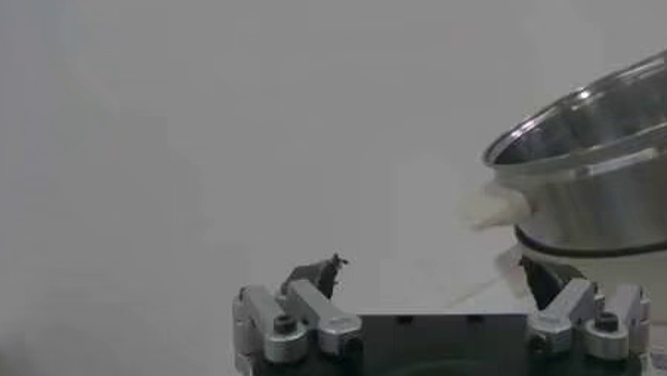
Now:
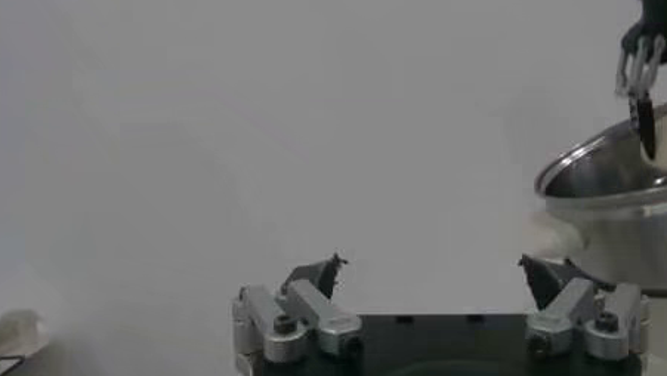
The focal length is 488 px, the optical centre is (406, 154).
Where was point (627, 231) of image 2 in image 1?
[571, 192]
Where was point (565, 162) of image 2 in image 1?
[516, 134]
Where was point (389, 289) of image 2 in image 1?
[347, 274]
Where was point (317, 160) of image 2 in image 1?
[266, 145]
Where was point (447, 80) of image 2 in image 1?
[397, 59]
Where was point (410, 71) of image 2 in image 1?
[359, 51]
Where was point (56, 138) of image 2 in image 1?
out of view
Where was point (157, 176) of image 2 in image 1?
[95, 168]
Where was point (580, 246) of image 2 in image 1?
[528, 213]
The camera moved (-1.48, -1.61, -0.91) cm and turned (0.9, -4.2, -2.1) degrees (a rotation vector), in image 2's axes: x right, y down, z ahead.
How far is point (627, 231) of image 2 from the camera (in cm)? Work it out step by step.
Match in image 1: (571, 192)
Lens distortion: small
With the camera's turn undone = (571, 192) rotated by (-0.9, 4.2, 2.1) degrees = (611, 208)
Disparity in y = 208 - 231 = -23 px
Pixels from centre = 208 - 154 = 54 px
Depth = (focal length · move down - pixels from centre · move ahead) / disparity = (488 · (-1.61) - 54 · (-0.91)) / (-23) = (-785.68 - (-49.14)) / (-23) = -736.54 / (-23) = 32.0 cm
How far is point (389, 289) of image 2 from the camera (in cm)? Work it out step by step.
Match in image 1: (347, 274)
Lens distortion: small
With the camera's turn undone = (347, 274) rotated by (-0.9, 4.2, 2.1) degrees = (378, 280)
Disparity in x = 378 - 389 = -11 px
Pixels from centre = 378 - 406 = -28 px
Depth = (focal length · move right - pixels from centre · move ahead) / disparity = (488 · (-1.48) - (-28) · (-0.91)) / (-11) = (-722.24 - 25.48) / (-11) = -747.72 / (-11) = 68.0 cm
